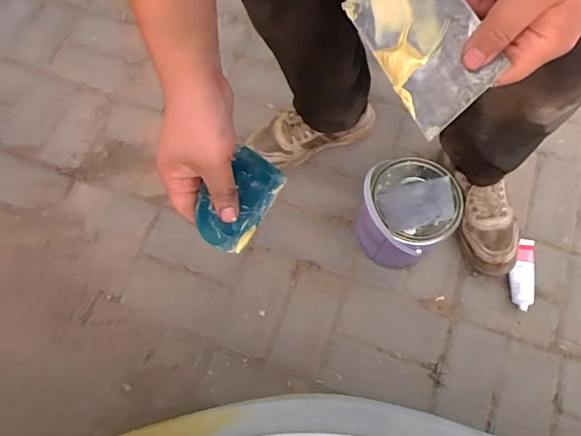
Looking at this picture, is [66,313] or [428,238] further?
[66,313]

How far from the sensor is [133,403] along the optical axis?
0.816 meters

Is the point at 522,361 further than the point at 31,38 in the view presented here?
No

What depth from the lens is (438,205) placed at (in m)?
0.757

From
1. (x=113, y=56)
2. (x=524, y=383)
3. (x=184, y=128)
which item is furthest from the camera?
(x=113, y=56)

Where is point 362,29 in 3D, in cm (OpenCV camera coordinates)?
(6.0, -15.5, 38.0)

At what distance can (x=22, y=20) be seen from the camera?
1.078 metres

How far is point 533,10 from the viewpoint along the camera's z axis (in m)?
0.293

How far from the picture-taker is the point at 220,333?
2.780 ft

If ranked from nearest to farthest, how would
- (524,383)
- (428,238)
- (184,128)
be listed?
(184,128), (428,238), (524,383)

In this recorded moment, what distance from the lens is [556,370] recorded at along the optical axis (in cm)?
82.1

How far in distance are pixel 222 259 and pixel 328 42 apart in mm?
440

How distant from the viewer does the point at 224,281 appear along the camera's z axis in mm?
871

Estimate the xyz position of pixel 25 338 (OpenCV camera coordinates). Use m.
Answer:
(-0.492, 0.225, 0.854)

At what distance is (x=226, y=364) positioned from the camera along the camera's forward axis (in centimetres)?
82.6

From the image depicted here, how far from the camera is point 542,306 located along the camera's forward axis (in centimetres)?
86.5

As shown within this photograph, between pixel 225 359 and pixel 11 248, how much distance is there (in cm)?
47.3

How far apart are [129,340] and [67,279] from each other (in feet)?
0.583

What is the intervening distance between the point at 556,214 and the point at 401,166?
384 millimetres

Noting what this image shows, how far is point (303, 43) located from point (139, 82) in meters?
0.592

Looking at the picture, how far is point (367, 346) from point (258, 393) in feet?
0.701

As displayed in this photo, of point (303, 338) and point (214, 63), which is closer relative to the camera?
point (214, 63)

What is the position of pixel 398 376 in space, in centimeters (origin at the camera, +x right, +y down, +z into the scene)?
(19.3, 28.2, 81.8)
